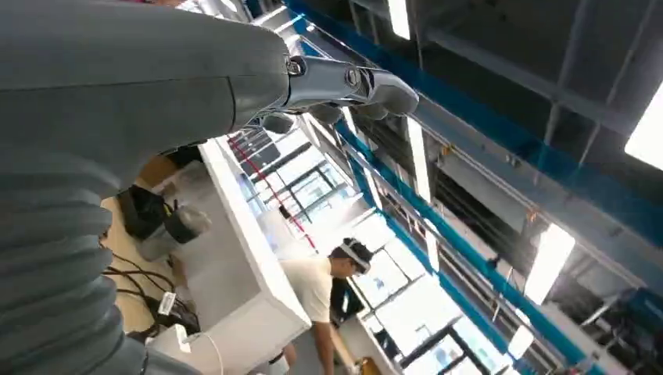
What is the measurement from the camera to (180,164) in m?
1.225

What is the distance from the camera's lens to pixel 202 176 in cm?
119.3
